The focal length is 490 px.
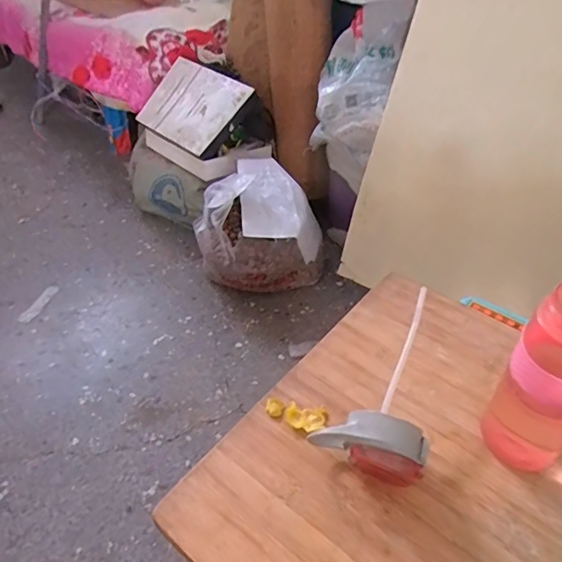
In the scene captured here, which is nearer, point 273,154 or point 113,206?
point 273,154

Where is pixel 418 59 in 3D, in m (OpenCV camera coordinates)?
(0.316, -0.512, 1.140)

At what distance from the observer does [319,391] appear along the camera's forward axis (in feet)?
1.782

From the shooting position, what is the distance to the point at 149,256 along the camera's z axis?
1444 millimetres

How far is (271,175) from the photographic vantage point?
1306mm

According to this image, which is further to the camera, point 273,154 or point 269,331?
point 273,154

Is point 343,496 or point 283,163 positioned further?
point 283,163

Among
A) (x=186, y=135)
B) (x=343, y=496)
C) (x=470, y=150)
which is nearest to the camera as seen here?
(x=343, y=496)

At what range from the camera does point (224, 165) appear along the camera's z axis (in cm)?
135.8

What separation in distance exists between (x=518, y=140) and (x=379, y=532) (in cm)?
92.9

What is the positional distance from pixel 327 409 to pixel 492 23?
97.3 centimetres

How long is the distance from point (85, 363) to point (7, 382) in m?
0.167

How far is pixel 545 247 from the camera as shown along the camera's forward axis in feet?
3.504

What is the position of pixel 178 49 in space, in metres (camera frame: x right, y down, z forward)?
(-0.354, -0.799, 1.703)

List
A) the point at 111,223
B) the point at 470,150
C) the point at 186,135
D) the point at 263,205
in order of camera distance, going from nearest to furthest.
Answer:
1. the point at 470,150
2. the point at 263,205
3. the point at 186,135
4. the point at 111,223

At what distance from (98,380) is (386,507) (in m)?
0.804

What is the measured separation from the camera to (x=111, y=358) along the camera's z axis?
113.1cm

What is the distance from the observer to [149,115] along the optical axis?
1.561 meters

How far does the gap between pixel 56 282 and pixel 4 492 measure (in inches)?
23.43

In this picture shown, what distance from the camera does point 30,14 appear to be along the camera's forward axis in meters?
2.211

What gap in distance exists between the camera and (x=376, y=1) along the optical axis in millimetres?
1282

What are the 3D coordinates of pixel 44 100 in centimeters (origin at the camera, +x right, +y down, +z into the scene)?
(-110.4, -84.3, 230.6)

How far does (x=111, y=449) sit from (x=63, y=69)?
6.728 feet
